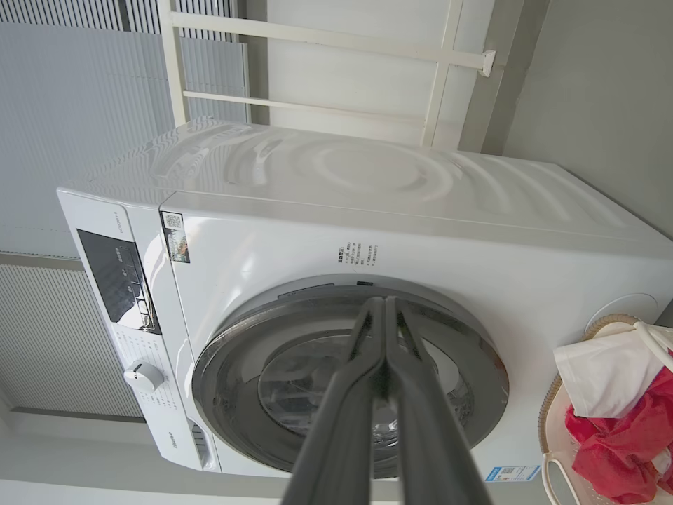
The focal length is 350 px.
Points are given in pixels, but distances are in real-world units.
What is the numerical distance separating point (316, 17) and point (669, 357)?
1.330m

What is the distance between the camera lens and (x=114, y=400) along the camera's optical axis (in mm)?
2086

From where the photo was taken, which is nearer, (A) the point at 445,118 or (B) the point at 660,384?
(B) the point at 660,384

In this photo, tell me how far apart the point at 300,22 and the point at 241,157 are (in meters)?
0.842

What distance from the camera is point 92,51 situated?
1.292m

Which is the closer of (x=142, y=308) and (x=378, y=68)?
(x=142, y=308)

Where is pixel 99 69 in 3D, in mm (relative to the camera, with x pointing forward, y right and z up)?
(1319, -837, 646)

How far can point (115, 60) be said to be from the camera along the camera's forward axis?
4.274ft

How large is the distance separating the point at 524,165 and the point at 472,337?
52.1 cm

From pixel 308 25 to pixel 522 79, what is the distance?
728 mm

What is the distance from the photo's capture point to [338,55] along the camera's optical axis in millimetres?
1248

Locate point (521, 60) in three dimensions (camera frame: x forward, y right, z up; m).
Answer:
(1.019, 0.560, 0.583)

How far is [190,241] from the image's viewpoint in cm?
45.0

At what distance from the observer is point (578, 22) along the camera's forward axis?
79.9 cm

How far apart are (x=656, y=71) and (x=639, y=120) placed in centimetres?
8.2

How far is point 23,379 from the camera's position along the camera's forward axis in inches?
78.90

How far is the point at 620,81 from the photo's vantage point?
0.640m

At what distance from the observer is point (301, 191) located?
0.516 m

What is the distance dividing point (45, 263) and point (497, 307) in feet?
6.488

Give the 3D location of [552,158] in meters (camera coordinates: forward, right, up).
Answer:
(0.854, 0.558, 0.247)

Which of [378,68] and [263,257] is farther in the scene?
[378,68]
